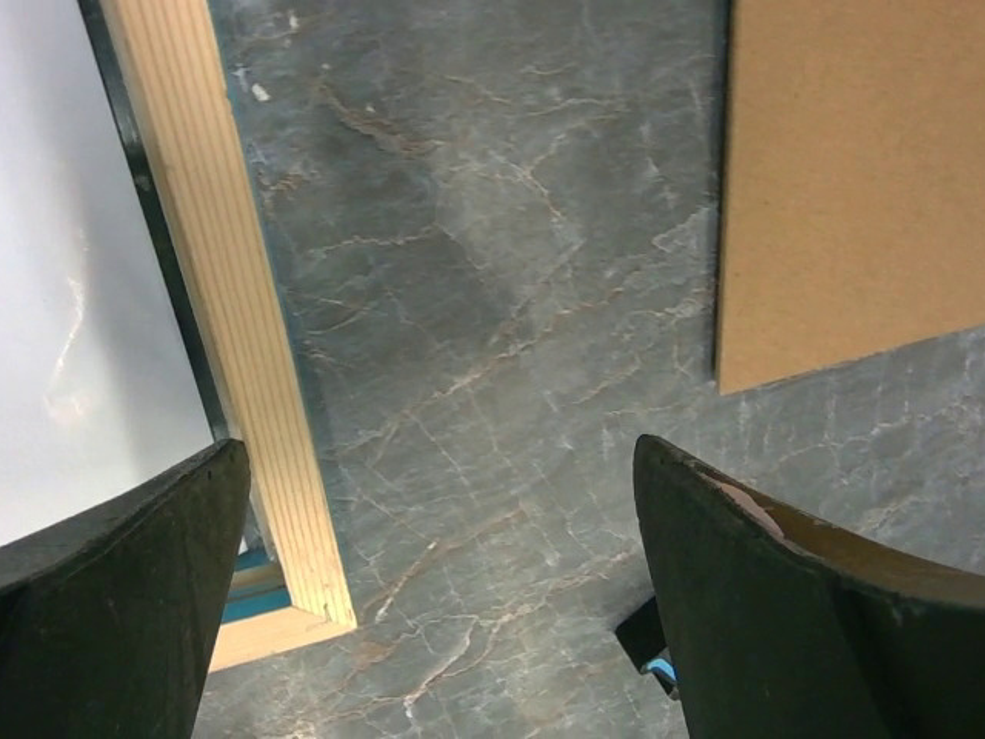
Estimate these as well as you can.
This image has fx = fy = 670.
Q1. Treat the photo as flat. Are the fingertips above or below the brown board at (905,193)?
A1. Below.

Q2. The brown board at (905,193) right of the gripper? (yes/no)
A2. Yes.

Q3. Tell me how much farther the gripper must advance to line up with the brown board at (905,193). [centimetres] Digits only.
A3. 7.7

